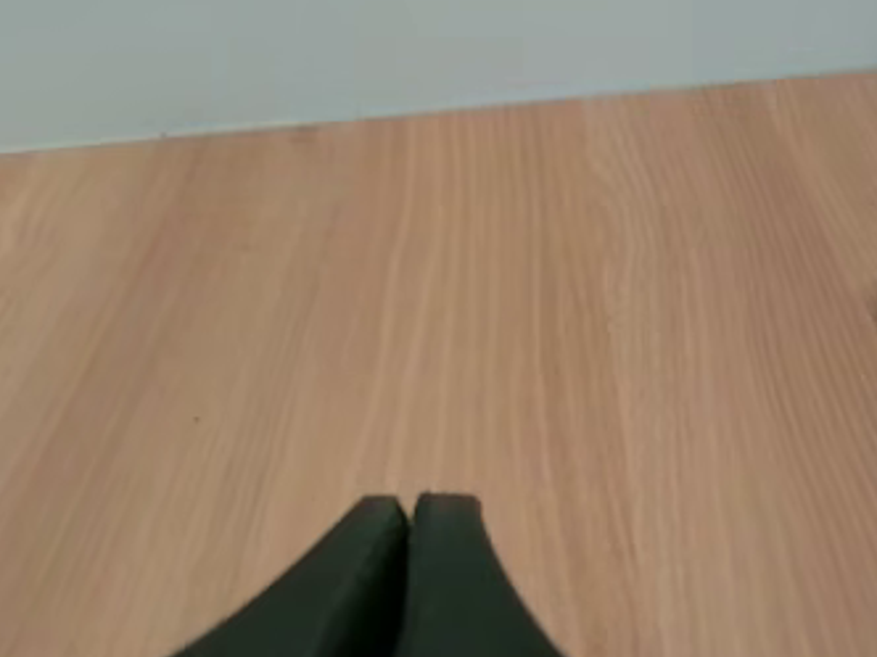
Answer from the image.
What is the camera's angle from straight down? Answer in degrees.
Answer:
52°
